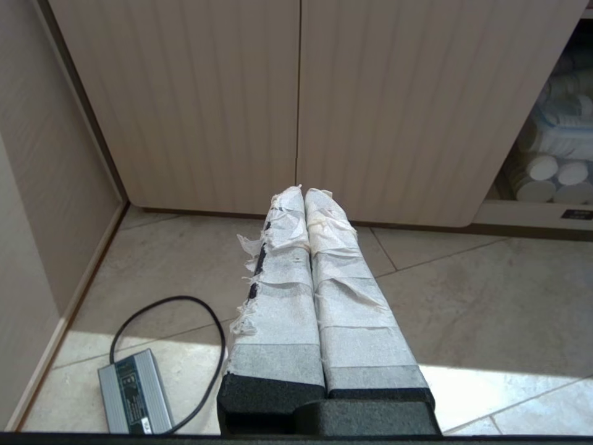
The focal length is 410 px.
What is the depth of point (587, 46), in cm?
105.3
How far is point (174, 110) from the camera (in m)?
0.82
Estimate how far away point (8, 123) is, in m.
0.69
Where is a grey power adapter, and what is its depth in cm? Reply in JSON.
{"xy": [130, 382], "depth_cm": 75.6}
